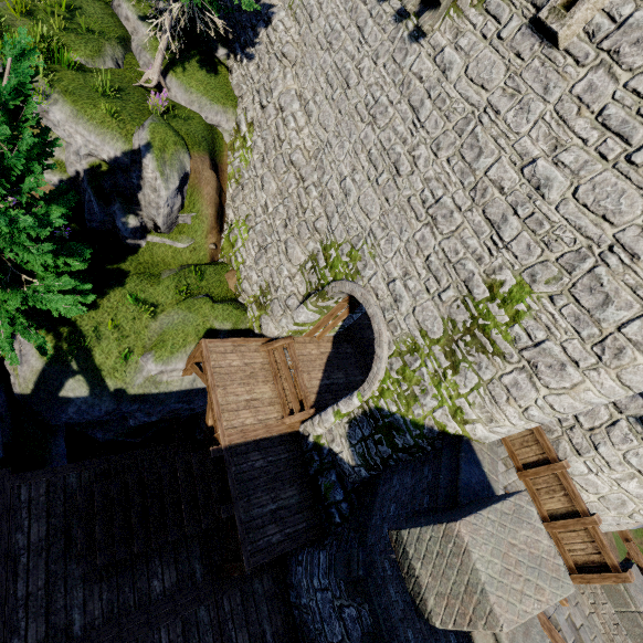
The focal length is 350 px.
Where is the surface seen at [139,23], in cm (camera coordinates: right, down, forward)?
(-671, -1099, 1296)

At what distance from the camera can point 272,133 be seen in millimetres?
11868

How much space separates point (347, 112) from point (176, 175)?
18.4 feet

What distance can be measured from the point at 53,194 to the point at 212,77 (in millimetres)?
8414

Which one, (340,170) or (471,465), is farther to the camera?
(340,170)

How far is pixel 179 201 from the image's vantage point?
11.8 metres

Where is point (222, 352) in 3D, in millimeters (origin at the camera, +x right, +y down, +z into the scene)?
(-3017, 949, 10771)

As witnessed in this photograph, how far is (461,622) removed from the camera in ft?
16.7

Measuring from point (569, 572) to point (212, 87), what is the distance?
1812 cm

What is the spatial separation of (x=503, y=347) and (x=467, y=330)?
737 millimetres

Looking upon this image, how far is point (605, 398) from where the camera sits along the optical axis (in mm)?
5605

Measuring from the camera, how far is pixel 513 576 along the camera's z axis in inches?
195

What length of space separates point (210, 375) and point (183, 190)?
628 cm

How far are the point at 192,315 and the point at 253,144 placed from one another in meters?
6.44

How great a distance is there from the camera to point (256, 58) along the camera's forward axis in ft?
42.0

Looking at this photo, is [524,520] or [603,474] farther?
[603,474]

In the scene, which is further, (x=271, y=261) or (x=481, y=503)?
(x=271, y=261)

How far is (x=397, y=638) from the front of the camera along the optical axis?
6.62 m

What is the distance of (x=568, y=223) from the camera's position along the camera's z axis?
5679 mm

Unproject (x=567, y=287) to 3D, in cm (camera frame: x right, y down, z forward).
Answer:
(395, -55, 568)

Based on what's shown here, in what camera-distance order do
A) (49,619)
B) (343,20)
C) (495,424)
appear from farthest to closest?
(343,20) → (49,619) → (495,424)

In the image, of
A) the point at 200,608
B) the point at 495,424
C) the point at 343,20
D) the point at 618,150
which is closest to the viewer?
the point at 618,150

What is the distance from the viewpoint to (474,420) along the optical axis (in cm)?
691
